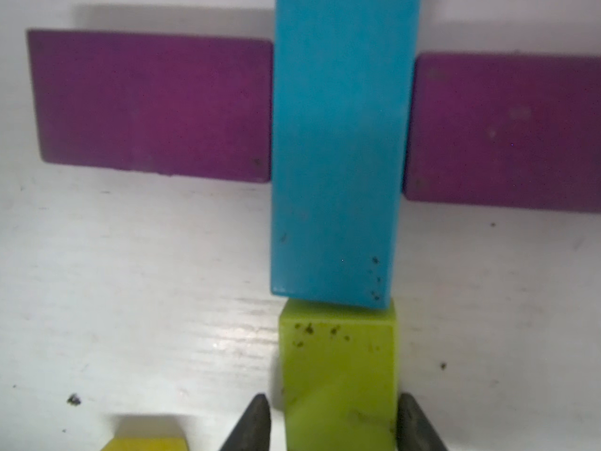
### What's the biggest dimension of the purple block at 158,104 in cm? Tell me briefly.
That's around 5.5 centimeters.

